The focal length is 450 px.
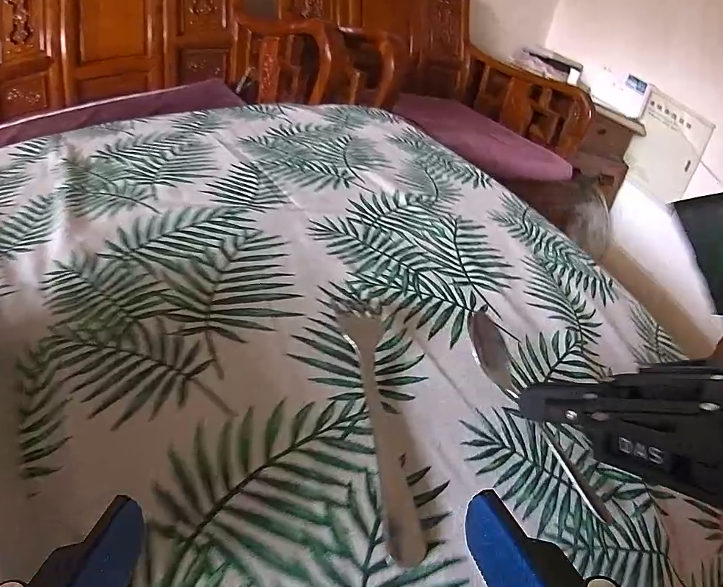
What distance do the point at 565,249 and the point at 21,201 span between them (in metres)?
0.548

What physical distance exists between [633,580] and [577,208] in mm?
1590

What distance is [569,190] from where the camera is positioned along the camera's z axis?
1.196 metres

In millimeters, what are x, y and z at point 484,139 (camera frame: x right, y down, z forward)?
(306, -388, 1048)

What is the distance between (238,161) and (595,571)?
0.453 metres

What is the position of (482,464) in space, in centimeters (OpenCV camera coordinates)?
(6.6, 8.7, 21.9)

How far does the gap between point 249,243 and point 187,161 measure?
0.568ft

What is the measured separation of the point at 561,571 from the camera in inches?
2.90

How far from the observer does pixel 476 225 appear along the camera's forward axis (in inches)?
17.08

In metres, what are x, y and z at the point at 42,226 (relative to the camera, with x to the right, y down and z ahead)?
(-0.258, -0.068, 0.304)

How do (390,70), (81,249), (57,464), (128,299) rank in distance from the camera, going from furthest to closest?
1. (390,70)
2. (81,249)
3. (128,299)
4. (57,464)

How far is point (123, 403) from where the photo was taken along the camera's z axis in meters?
0.198

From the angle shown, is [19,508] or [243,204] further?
[243,204]

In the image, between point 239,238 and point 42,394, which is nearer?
point 42,394

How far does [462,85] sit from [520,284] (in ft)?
4.359

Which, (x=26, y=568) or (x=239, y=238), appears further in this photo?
(x=239, y=238)

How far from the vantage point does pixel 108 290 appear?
0.259 metres

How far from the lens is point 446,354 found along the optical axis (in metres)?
0.279

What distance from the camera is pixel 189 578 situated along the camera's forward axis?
142mm

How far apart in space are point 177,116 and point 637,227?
168.6 cm

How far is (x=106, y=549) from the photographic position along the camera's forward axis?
0.254 ft

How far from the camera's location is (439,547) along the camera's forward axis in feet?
0.582

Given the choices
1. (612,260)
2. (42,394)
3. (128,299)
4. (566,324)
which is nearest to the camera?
(42,394)
